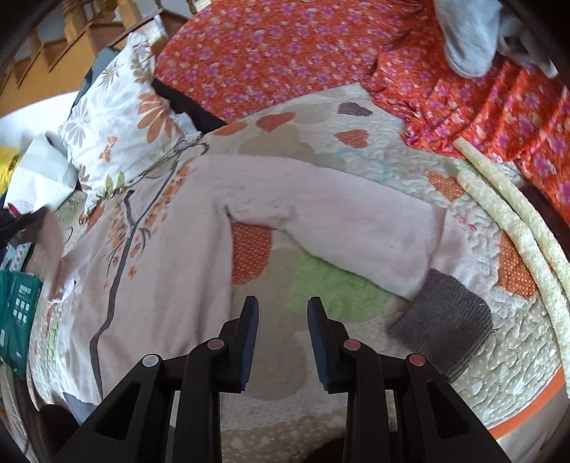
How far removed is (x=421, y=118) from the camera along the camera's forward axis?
0.29 meters

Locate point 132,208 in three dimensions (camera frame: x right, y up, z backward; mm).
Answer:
(-322, 79, -390)

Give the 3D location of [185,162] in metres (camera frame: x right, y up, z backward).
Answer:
(-0.202, 0.173, -0.405)

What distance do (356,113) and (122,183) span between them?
60.8cm

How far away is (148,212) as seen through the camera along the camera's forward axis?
13.66 inches

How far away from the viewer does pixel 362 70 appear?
42.6cm

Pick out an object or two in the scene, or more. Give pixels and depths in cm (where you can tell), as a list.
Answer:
- pale pink garment (320, 221): 24.2 cm
- quilted bed (516, 342)
- floral white pillow (117, 118): 37.4 cm

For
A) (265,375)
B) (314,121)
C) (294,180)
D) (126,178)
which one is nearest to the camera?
(265,375)

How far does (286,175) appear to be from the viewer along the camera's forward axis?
307 millimetres

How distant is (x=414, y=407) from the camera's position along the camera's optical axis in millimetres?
41

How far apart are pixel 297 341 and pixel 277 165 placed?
0.26m

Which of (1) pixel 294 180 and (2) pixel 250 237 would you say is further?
(1) pixel 294 180

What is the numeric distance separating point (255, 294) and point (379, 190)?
0.19 m

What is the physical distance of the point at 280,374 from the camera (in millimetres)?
158

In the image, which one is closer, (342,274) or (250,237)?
(342,274)

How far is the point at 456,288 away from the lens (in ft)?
0.45

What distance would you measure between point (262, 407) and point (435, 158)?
1.246 ft

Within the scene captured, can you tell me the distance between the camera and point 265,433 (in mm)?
129
